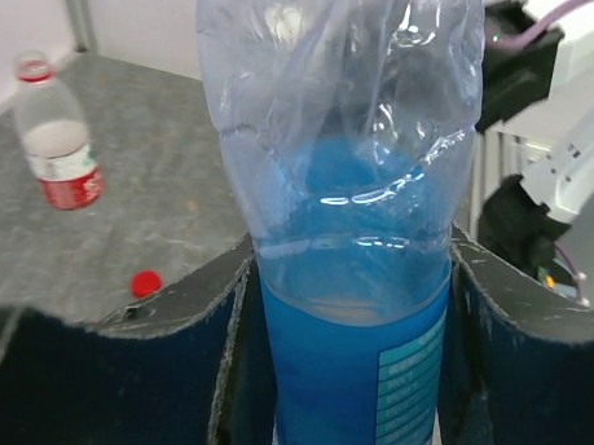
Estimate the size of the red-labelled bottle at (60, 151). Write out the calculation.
Actual span ≈ 18.1 cm
Opposite edges: (25, 53), (80, 207)
Span in pixels = √((80 - 25)² + (207 - 53)²) = 164 px
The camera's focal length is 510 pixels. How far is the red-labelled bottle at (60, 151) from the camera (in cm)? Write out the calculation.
Distance = focal length · actual span / span in pixels = 510 · 18.1 / 164 = 56.3 cm
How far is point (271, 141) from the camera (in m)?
0.08
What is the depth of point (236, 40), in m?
0.08
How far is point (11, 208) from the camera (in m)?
0.62
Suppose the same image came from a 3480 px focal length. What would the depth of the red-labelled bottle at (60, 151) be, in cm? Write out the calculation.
Distance = focal length · actual span / span in pixels = 3480 · 18.1 / 164 = 384.1 cm
